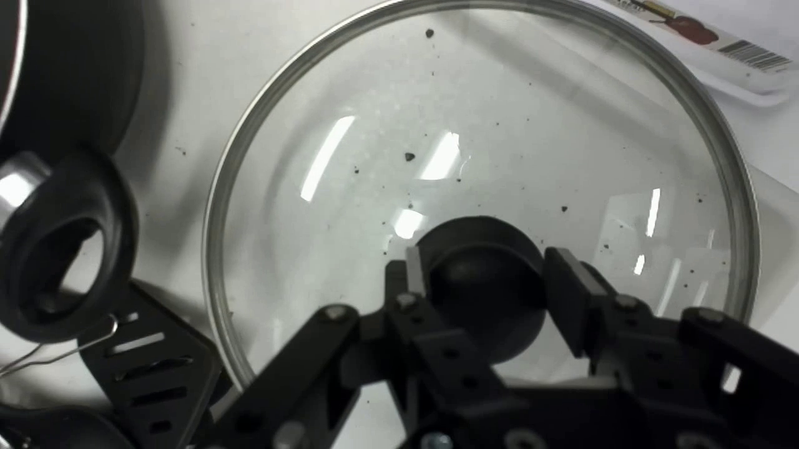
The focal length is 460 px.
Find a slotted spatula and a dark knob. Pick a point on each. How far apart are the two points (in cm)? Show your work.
Slotted spatula: pixel (150, 382), depth: about 28.1 cm
Dark knob: pixel (490, 328), depth: about 16.8 cm
Difference in the image plane: about 19.5 cm
Depth difference = 28.1 - 16.8 = 11.3 cm
Total distance = sqrt(difference in the image plane^2 + depth difference^2) = sqrt(19.5^2 + 11.3^2) = 22.5 cm
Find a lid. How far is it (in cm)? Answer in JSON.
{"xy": [499, 188], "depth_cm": 27.5}
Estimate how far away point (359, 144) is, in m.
0.28
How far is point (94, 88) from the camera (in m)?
0.23
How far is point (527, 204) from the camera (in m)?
0.28
